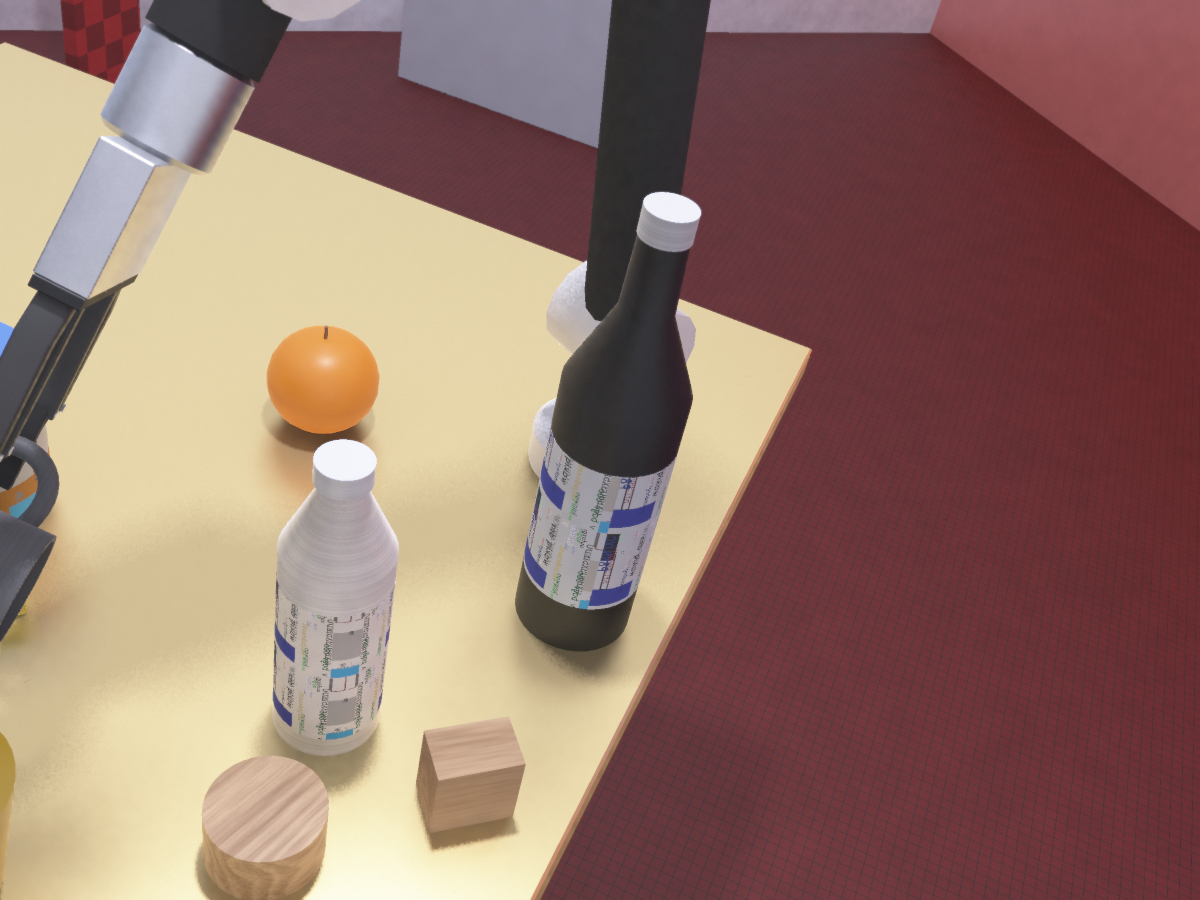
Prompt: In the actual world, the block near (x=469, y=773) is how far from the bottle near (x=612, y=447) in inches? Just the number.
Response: 7.5

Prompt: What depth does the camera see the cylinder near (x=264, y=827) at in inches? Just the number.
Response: 24.6

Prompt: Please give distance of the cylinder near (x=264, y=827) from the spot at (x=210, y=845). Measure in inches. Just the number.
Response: 1.0

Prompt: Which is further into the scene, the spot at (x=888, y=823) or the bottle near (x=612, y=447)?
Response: spot at (x=888, y=823)

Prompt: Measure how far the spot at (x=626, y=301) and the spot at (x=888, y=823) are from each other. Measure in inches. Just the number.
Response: 50.3

